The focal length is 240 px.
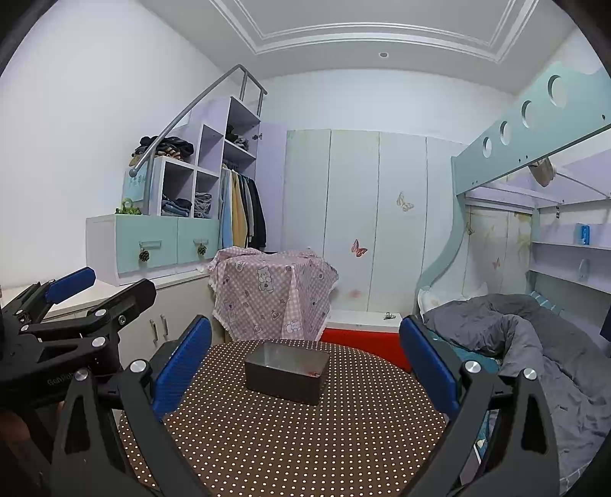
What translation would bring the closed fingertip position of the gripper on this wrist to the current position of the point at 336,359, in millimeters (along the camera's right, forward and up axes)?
(76, 386, -224)

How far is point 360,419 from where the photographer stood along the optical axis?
1.020 feet

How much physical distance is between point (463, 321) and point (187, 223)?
1.656 meters

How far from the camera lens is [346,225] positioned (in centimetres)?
179.6

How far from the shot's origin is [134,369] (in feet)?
0.205

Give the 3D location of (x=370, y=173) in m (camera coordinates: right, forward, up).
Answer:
(0.514, 1.719, 0.588)

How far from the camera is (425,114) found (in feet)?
5.138

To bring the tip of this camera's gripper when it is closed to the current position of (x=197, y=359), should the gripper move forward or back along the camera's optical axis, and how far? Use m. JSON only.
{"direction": "back", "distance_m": 0.035}

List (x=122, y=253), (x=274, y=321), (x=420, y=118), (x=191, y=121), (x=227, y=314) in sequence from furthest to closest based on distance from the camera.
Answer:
(x=420, y=118) > (x=191, y=121) > (x=227, y=314) > (x=274, y=321) > (x=122, y=253)

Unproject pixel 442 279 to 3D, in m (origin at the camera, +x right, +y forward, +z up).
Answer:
(1.068, 1.605, -0.228)

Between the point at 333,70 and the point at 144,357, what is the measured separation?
98.83 inches

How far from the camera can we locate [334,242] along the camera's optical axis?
1827mm

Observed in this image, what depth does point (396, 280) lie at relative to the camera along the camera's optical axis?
1.720 m

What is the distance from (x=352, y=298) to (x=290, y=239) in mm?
683

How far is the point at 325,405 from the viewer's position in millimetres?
352

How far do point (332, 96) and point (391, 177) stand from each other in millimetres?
898

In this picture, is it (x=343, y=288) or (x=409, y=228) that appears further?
(x=343, y=288)

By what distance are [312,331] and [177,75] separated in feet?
6.773

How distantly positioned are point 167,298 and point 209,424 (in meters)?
0.778

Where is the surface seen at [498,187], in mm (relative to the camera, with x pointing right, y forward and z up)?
(1264, 1116, 408)

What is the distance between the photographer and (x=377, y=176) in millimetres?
1708

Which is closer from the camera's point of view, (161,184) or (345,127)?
(161,184)

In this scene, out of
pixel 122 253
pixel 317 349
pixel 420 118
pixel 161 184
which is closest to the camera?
pixel 317 349

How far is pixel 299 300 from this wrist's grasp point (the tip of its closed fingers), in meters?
1.035

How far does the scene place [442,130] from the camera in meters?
1.540

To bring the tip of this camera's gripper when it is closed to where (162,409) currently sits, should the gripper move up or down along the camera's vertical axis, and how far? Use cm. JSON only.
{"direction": "down", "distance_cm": 2.1}

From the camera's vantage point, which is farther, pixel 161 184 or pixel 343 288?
pixel 343 288
